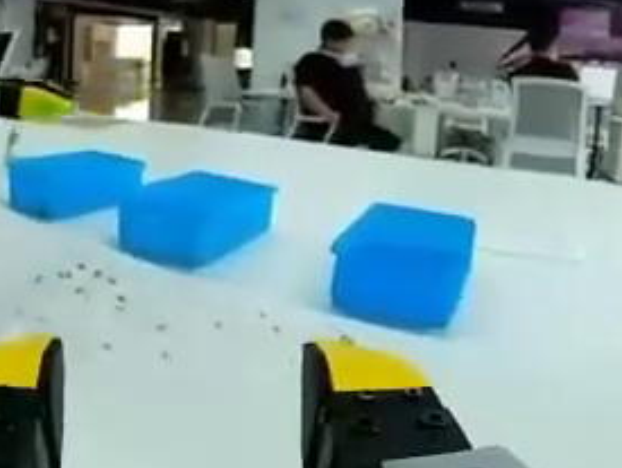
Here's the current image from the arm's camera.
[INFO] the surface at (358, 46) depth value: 4.0 m
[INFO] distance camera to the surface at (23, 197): 0.5 m
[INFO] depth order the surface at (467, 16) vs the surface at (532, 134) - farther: the surface at (467, 16)
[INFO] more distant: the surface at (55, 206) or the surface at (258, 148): the surface at (258, 148)
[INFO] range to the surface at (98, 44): 4.1 m
